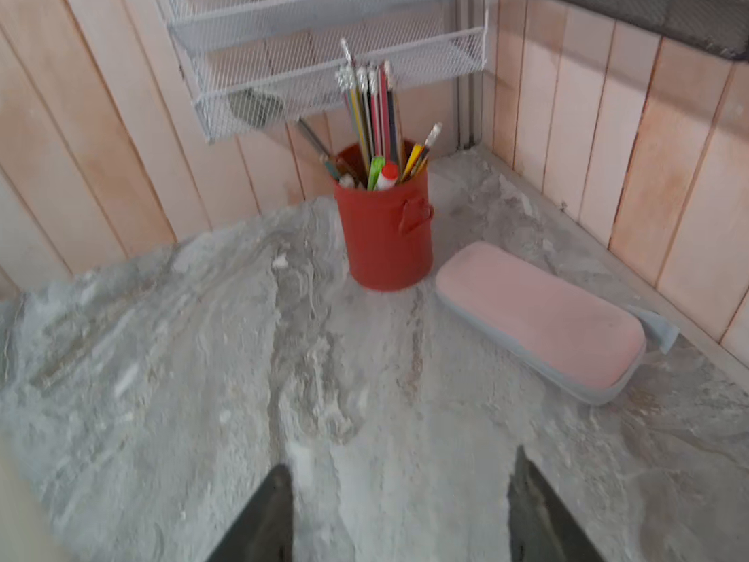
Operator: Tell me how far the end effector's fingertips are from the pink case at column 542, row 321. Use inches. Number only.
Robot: 11.6
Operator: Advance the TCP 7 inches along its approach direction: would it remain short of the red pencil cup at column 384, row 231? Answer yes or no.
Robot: Yes.
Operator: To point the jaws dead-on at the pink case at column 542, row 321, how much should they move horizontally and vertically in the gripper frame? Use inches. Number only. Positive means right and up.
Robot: [4.2, -5.5]
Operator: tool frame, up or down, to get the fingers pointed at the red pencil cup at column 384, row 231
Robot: down
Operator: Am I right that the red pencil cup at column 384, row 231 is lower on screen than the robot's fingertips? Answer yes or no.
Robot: No.
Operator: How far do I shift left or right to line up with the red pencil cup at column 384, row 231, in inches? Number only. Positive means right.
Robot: -0.9
